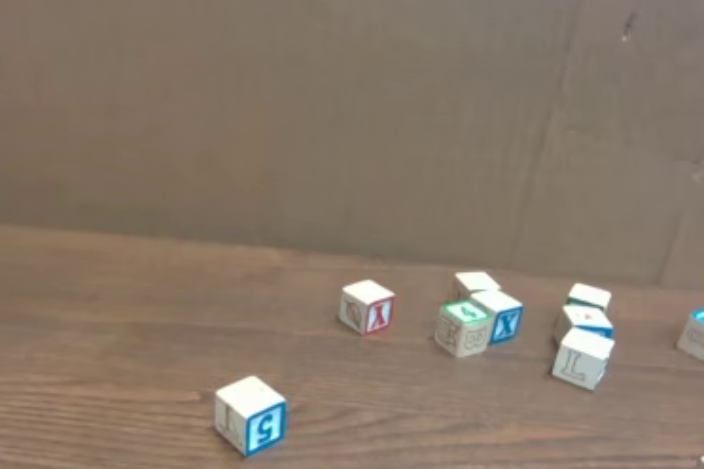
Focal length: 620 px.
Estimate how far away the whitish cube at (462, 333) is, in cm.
48.7
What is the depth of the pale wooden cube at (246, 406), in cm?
36.7
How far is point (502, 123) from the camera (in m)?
0.556
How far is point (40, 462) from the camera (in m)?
0.343
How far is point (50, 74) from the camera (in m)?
0.596
